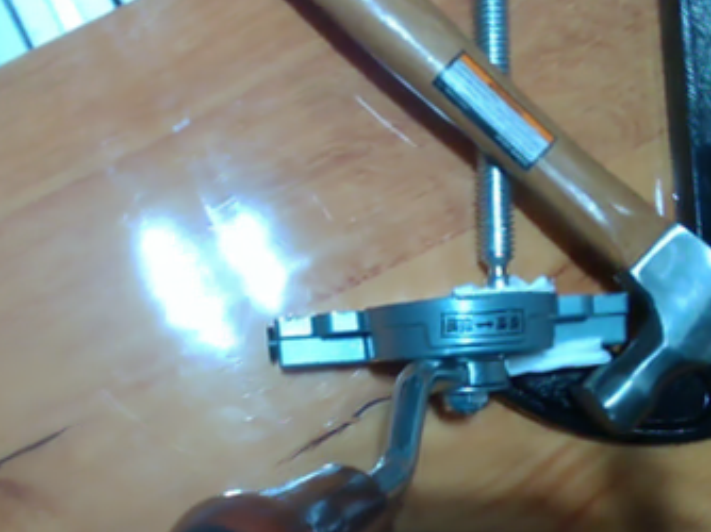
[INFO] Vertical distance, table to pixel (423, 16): 4.5 centimeters.
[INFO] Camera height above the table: 44.5 centimeters.
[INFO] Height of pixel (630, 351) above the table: 4.1 centimeters.
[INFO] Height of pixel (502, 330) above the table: 8.3 centimeters.
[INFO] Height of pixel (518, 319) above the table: 8.1 centimeters.
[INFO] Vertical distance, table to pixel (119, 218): 0.0 centimeters.
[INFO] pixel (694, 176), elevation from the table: 1.8 centimeters.
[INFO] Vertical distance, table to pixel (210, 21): 0.0 centimeters.
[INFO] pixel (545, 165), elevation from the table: 4.2 centimeters.
